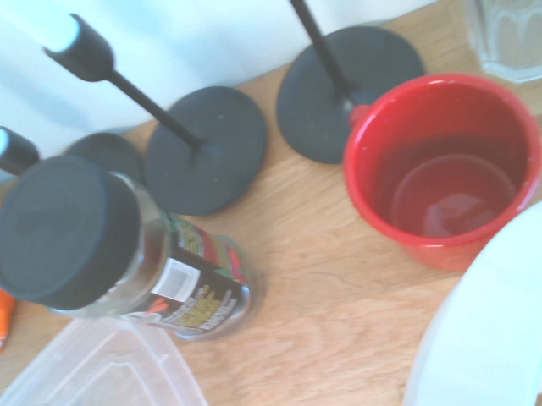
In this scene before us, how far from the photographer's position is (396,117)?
265mm

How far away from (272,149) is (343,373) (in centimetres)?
15.8

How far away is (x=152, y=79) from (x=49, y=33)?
14.7 centimetres

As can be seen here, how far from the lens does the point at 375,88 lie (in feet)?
1.110

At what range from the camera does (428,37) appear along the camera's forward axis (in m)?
0.345

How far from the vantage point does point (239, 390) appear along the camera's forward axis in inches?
12.47

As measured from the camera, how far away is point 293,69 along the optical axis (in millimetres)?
371

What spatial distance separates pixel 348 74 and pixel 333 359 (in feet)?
0.607

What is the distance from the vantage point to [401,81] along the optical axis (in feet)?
1.092

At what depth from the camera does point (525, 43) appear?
0.930 ft

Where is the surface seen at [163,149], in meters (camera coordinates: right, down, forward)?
(-0.084, -0.039, 0.399)

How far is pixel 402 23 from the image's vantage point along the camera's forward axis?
1.173 ft

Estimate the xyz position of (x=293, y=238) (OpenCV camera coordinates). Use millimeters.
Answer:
(13, 26, 336)

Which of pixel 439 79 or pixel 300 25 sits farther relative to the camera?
pixel 300 25

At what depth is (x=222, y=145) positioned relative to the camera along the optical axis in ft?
1.234

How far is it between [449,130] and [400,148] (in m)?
0.027

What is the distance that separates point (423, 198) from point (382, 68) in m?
0.094

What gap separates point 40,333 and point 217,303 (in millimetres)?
203

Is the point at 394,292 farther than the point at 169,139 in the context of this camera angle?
No

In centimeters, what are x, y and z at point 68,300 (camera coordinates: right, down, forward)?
(-8.3, 4.1, 21.0)

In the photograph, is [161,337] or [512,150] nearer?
[512,150]
